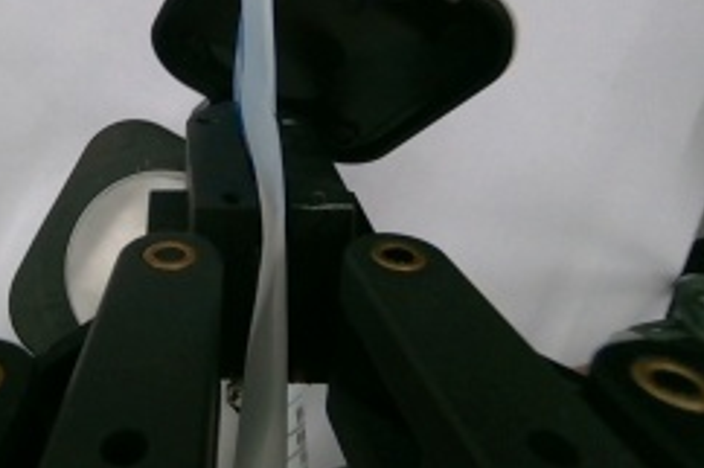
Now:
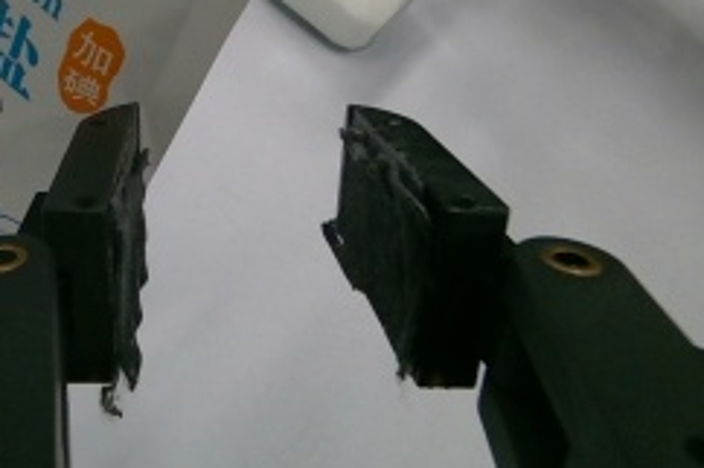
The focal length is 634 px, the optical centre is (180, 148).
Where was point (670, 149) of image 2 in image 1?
[569, 325]
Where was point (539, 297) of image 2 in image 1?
on the gripper
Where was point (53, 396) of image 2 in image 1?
on the gripper
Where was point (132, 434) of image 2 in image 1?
out of view
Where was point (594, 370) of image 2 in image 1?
on the gripper
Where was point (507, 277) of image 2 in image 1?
on the gripper
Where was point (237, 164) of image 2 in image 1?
out of view
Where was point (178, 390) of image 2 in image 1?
out of view
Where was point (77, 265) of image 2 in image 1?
on the gripper
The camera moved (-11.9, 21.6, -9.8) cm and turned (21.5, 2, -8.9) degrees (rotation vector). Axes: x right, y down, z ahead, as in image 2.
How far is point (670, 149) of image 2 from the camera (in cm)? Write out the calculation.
Match in image 1: (569, 325)
Lens distortion: small
With the camera's turn undone = (569, 325) rotated by (-21.5, -2, 8.9) degrees = (564, 694)
Disparity in y = 694 - 149 = 545 px
Pixels from centre = 694 - 148 = 546 px
Depth = (focal length · move down - pixels from centre · move ahead) / disparity = (634 · 21.6 - 546 · (-9.8)) / 545 = (13694.4 - (-5350.8)) / 545 = 19045.2 / 545 = 34.9 cm
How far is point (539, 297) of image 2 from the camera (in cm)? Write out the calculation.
Match in image 1: it moves with the camera, so can't triangulate
Estimated depth ≈ 6.6 cm
